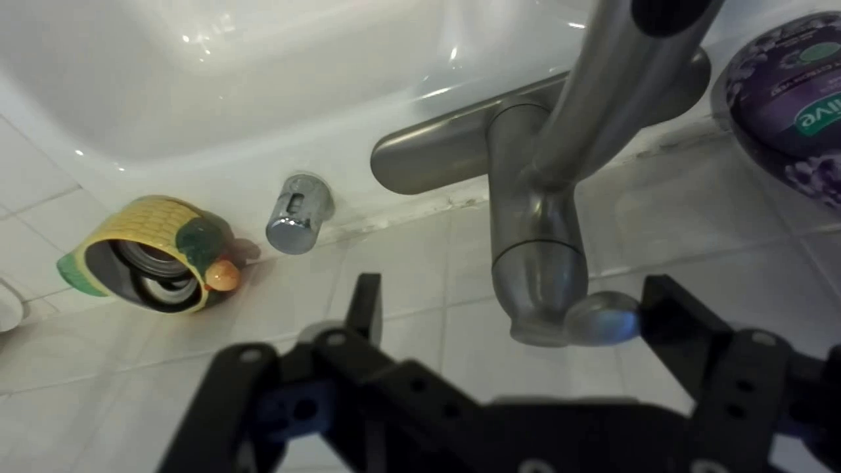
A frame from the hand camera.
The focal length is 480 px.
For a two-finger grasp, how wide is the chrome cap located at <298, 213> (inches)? 1.6 in wide.
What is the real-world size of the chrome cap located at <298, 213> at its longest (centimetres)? About 7.4 cm.
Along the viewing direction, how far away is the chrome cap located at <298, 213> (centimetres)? 38.9 cm or so.
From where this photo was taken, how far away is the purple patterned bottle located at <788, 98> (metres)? 0.269 m from the camera.
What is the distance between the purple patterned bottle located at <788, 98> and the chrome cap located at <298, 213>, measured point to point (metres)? Around 0.331 m.
